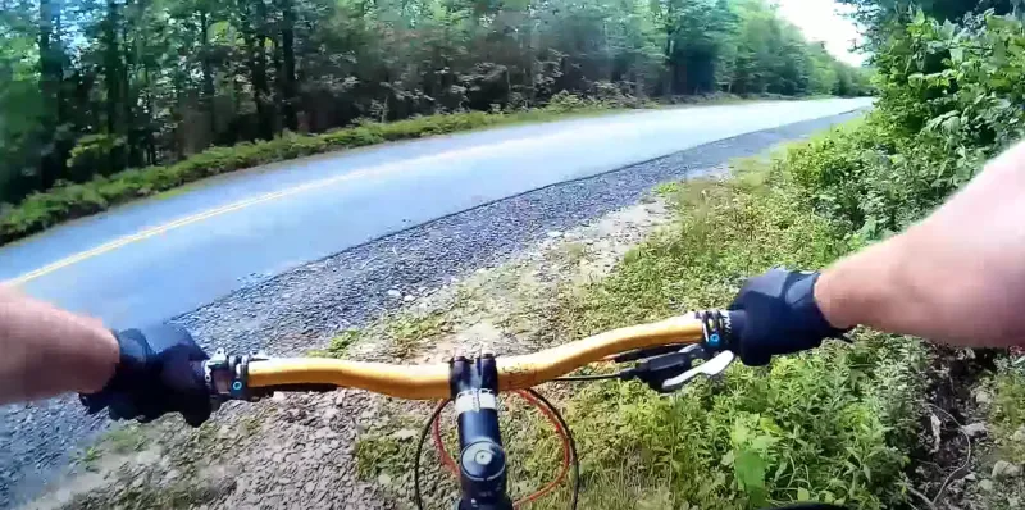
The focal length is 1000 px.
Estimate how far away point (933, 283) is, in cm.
68.8
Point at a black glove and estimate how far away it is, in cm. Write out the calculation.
Position in the image: (155, 378)
Endpoints: (80, 397), (209, 356)
Size in the image = √((209 − 80)² + (397 − 356)²) = 135 px
Actual size ≈ 11.7 cm
Distance = focal length × actual size ÷ size in the image = 1000 × 11.7 ÷ 135 = 86.7 cm
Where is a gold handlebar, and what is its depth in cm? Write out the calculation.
Position in the image: (506, 364)
Endpoints: (253, 387), (702, 337)
Size in the image = √((702 − 253)² + (387 − 337)²) = 452 px
Actual size ≈ 41.4 cm
Distance = focal length × actual size ÷ size in the image = 1000 × 41.4 ÷ 452 = 91.6 cm
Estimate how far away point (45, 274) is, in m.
1.260
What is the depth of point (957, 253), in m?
0.669
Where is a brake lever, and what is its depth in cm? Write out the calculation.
Position in the image: (701, 370)
Endpoints: (663, 388), (736, 355)
Size in the image = √((736 − 663)² + (388 − 355)²) = 80 px
Actual size ≈ 7.3 cm
Distance = focal length × actual size ÷ size in the image = 1000 × 7.3 ÷ 80 = 91.2 cm
